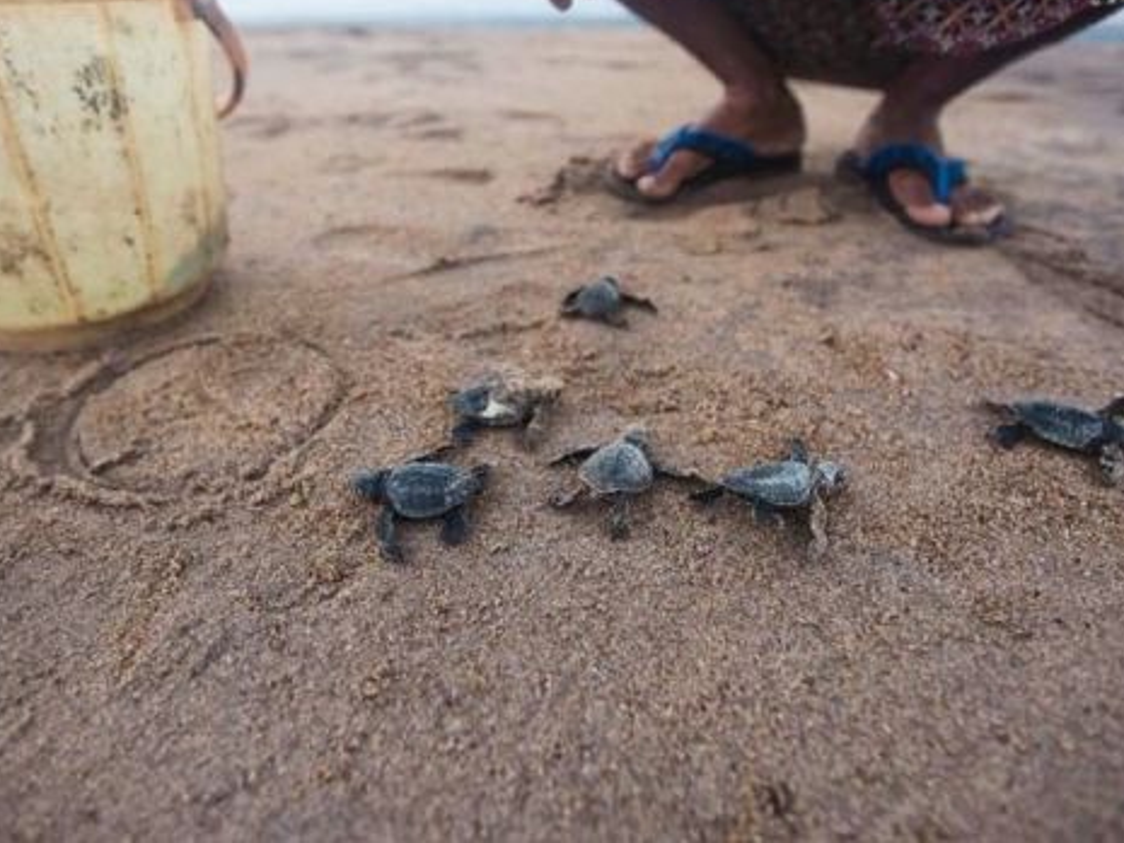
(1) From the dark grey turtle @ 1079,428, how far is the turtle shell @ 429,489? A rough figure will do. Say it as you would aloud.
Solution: thirty-three centimetres
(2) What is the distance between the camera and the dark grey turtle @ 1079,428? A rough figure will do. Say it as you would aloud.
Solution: forty-four centimetres
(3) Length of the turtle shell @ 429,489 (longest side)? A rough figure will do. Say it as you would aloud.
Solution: four centimetres
